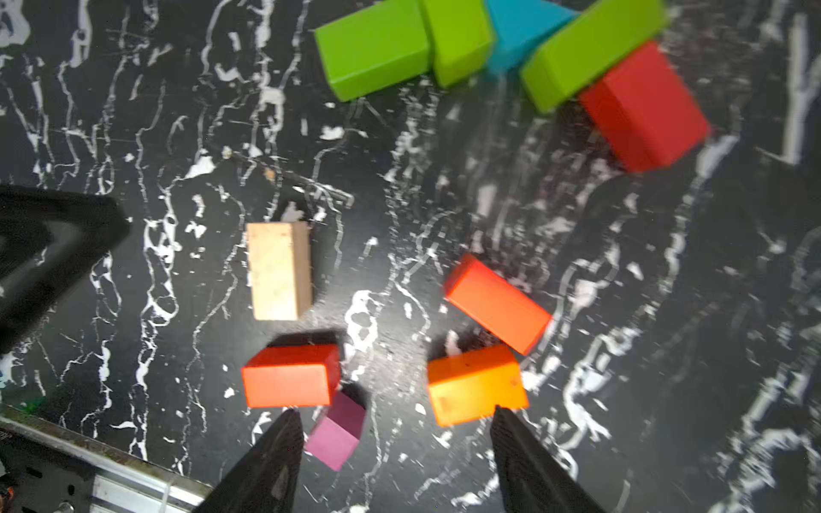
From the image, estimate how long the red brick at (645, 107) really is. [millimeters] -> Around 59 mm.
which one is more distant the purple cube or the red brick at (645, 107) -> The purple cube.
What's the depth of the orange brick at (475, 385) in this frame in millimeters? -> Around 182 mm.
